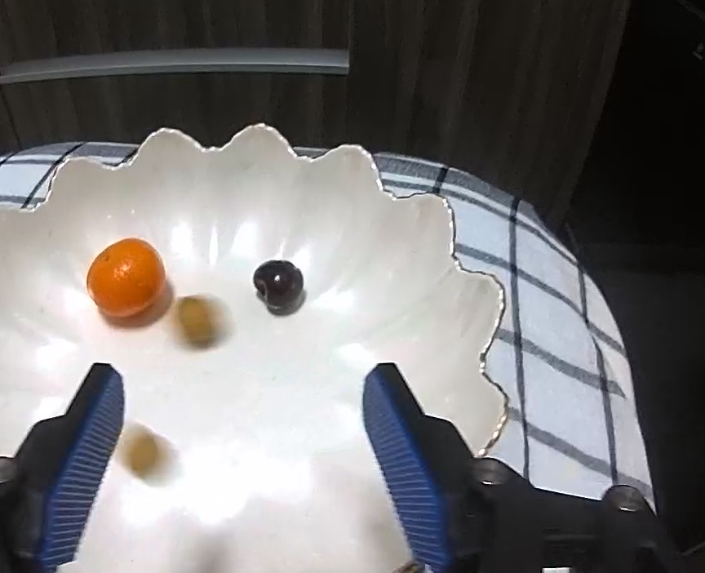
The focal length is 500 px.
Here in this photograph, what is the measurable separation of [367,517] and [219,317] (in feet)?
0.46

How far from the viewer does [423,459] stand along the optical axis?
88 millimetres

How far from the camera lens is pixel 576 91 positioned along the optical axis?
69.1cm

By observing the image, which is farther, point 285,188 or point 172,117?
point 172,117

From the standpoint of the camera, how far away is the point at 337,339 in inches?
10.70

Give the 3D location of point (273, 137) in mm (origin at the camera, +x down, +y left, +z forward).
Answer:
(-90, 46, 294)

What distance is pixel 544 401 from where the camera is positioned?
25.8 cm

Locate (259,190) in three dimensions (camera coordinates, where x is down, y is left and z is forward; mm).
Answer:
(-59, 57, 301)

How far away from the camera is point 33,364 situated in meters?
0.23

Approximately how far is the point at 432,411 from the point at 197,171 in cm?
19.9

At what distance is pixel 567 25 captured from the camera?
2.006 ft

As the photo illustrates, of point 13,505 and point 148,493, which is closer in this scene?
point 13,505

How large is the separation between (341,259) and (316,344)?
0.170 ft

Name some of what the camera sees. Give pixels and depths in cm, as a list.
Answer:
- white scalloped bowl [317,205]: 29.5 cm
- dark cherry [277,284]: 27.1 cm

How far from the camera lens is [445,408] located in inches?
8.28

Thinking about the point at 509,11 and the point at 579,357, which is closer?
the point at 579,357

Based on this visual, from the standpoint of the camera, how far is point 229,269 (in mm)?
298

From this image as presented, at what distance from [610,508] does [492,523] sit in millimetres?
26
